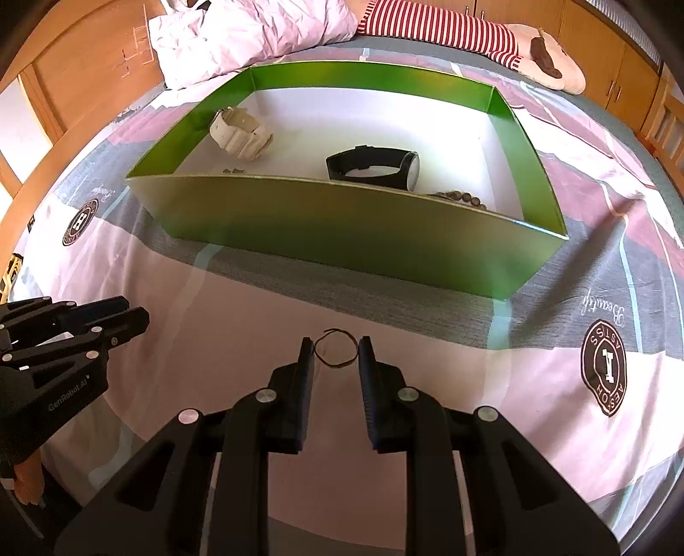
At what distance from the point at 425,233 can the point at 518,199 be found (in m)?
0.094

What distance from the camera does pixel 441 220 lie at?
108 mm

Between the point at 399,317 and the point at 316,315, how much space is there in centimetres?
5.0

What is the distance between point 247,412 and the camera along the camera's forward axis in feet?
0.223

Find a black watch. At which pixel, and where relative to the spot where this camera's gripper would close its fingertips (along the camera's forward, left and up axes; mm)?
[374,167], offset (85, -31, 133)

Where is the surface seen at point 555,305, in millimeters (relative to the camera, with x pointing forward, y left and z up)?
(139, -154, -19)

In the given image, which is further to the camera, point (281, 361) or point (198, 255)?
point (198, 255)

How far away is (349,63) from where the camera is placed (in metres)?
0.202

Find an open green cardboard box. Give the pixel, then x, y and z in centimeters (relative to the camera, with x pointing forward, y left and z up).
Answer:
(342, 227), at (13.2, -0.2, 2.6)

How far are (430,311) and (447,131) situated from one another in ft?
0.693

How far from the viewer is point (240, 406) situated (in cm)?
7.1

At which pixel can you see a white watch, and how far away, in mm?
(239, 135), 188 mm

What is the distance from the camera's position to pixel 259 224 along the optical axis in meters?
0.148

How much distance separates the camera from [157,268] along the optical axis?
0.178 meters

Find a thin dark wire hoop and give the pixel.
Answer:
[337,348]

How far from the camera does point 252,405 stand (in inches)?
2.82

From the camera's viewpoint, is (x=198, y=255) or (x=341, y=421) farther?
(x=198, y=255)

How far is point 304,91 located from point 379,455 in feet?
1.097

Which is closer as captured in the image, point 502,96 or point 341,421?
point 341,421

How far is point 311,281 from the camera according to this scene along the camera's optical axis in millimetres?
166

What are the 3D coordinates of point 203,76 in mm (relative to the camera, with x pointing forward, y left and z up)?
(403, 301, 454)
